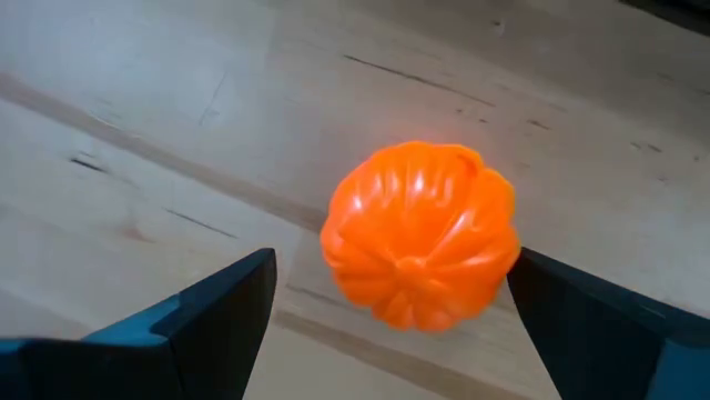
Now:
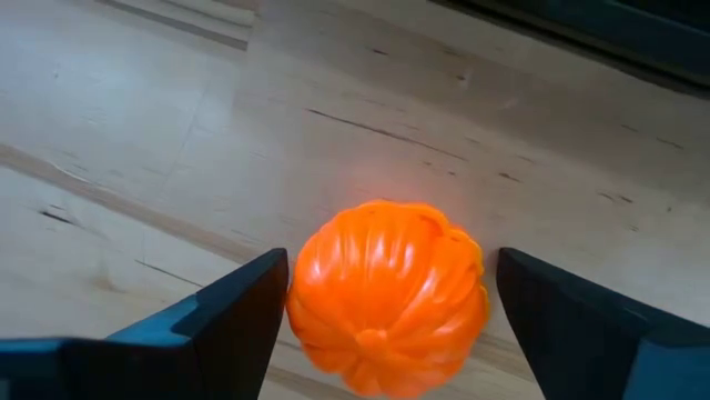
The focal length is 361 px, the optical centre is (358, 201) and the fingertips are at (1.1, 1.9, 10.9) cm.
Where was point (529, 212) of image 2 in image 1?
[557, 160]
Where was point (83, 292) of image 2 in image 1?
[110, 241]
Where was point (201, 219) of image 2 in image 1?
[231, 167]
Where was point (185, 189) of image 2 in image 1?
[217, 137]
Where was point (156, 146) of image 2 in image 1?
[189, 93]
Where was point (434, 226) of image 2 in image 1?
[470, 164]
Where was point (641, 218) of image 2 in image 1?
[669, 167]
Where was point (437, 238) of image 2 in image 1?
[473, 175]
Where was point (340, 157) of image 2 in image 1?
[374, 104]
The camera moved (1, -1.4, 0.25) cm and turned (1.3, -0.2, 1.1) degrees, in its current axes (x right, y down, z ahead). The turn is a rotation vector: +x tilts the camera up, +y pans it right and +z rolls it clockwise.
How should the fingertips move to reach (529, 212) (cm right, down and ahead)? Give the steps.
In image 1: (557, 160)
Lens distortion: small
Corrected for the turn = (557, 160) rotated by (-1.3, 0.2, -1.1) degrees = (557, 164)
Shift in y = 164 − 212 = -48 px
Pixels from centre = 164 − 201 = -37 px
Depth = (focal length × move down − pixels from centre × move ahead) ÷ shift = (361 × (-1.4) − (-37) × 0.25) ÷ (-48) = (-505.4 − (-9.25)) ÷ (-48) = -496.15 ÷ (-48) = 10.3 cm
Right of the camera = (x − centre x) × depth ÷ focal length = (529 − 358) × 10.3 ÷ 361 = 4.9 cm
Down from the camera = (y − centre y) × depth ÷ focal length = (212 − 201) × 10.3 ÷ 361 = 0.3 cm
From the fingertips = (right, down, depth) − fingertips = (4.9, 0.3, 10.3) − (1.1, 1.9, 10.9) = (3.8, -1.6, -0.6) cm
If I closed now, would that point be between the fingertips? maybe
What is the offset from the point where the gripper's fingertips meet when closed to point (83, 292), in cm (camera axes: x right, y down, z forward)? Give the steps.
In image 1: (110, 241)
Lens distortion: small
Corrected for the turn = (110, 241) rotated by (-1.3, 0.2, -1.1) degrees = (112, 254)
Shift in y = 254 − 292 = -38 px
Pixels from centre = 254 − 201 = 53 px
Depth = (focal length × move down − pixels from centre × move ahead) ÷ shift = (361 × (-1.4) − 53 × 0.25) ÷ (-38) = (-505.4 − 13.25) ÷ (-38) = -518.65 ÷ (-38) = 13.6 cm
Right of the camera ≈ -10.5 cm
Down from the camera ≈ 3.5 cm
From the fingertips = (right, down, depth) − fingertips = (-10.5, 3.5, 13.6) − (1.1, 1.9, 10.9) = (-11.6, 1.6, 2.7) cm
If I closed now, would that point be between the fingertips? no
